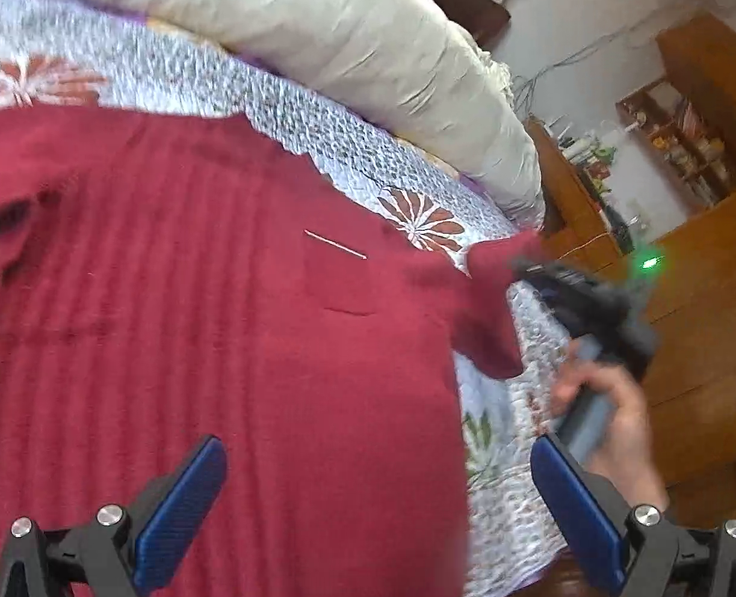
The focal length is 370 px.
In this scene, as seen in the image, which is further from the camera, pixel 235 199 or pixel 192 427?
pixel 235 199

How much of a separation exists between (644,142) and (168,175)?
113.44 inches

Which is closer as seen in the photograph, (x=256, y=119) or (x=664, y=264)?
(x=256, y=119)

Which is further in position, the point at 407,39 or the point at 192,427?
the point at 407,39

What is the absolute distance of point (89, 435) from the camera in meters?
0.163

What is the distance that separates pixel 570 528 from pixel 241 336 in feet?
0.852

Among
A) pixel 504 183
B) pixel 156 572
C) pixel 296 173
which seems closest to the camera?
pixel 156 572

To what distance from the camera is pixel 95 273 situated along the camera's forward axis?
8.51 inches

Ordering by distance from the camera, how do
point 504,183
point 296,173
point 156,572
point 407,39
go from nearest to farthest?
point 156,572, point 296,173, point 407,39, point 504,183

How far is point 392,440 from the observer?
1.055 feet

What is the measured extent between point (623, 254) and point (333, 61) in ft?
5.668

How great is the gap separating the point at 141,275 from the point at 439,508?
13.47 inches

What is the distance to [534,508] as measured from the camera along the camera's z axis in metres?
0.437

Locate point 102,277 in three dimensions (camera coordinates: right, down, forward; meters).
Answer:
(-0.192, -0.021, 0.219)

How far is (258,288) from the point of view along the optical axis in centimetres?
32.2

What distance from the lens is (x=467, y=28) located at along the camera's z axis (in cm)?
153.0

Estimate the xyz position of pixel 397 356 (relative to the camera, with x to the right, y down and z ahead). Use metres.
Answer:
(0.030, 0.059, 0.381)

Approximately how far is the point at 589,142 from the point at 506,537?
9.026 feet

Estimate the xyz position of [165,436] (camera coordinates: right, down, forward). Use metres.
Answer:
(-0.129, 0.083, 0.198)

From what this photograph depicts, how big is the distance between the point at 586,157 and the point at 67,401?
2.955m

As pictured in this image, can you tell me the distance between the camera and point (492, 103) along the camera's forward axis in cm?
75.7

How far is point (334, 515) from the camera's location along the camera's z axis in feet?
0.815

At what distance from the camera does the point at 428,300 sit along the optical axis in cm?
48.3
